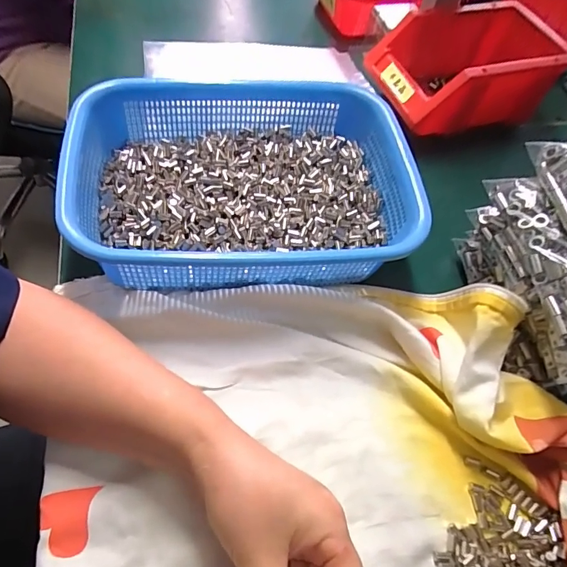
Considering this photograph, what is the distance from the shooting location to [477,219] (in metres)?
0.376

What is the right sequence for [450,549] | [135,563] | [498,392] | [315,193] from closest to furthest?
[135,563]
[450,549]
[498,392]
[315,193]

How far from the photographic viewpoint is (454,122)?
0.509 meters

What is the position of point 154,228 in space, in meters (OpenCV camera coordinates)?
(-0.111, -0.047, 0.358)

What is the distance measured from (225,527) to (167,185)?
0.955 ft

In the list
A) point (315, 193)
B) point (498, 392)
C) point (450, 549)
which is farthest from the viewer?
point (315, 193)

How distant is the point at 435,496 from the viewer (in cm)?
30.1

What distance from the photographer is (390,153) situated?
41.1cm

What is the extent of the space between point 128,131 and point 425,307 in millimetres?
325

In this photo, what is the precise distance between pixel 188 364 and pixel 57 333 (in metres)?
0.103

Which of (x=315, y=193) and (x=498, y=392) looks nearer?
(x=498, y=392)

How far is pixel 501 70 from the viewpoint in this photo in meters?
0.470

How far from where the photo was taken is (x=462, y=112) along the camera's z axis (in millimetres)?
499

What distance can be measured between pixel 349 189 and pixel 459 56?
29.0 centimetres

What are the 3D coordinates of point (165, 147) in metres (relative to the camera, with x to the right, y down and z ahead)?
(-0.117, -0.132, 0.415)

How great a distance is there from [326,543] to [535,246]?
9.64 inches

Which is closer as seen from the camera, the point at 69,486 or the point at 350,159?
the point at 69,486

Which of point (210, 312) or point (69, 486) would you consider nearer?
point (69, 486)

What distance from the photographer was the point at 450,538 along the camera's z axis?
0.286 meters

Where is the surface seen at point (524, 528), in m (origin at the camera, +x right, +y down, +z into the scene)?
(0.168, 0.172, 0.295)

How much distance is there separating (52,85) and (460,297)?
987mm

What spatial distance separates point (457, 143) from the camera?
20.83 inches

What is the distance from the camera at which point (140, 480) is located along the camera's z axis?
26.7 centimetres
